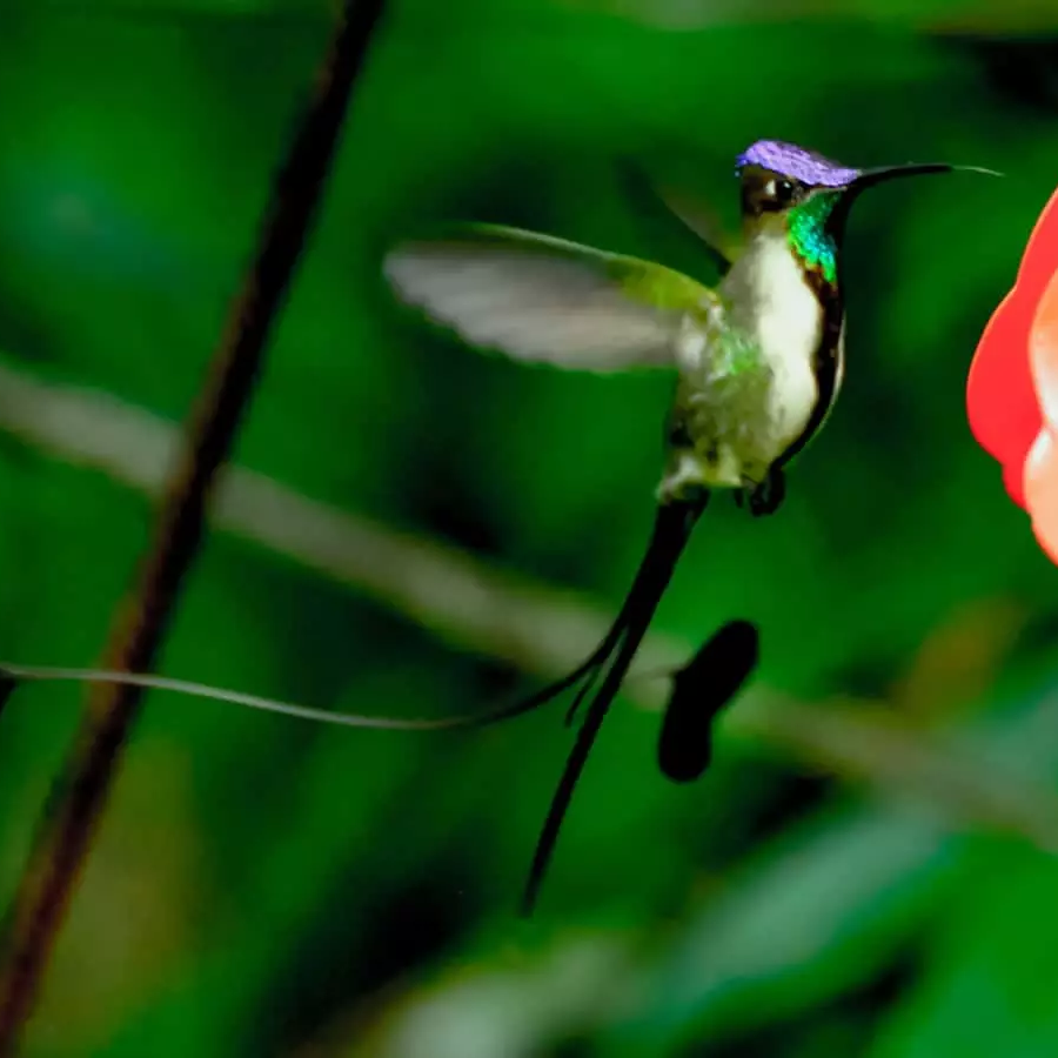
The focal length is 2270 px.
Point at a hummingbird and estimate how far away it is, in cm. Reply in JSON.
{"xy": [682, 332], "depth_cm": 35.3}
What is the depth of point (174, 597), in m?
0.408
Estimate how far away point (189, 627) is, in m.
0.412
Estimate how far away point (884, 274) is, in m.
0.446
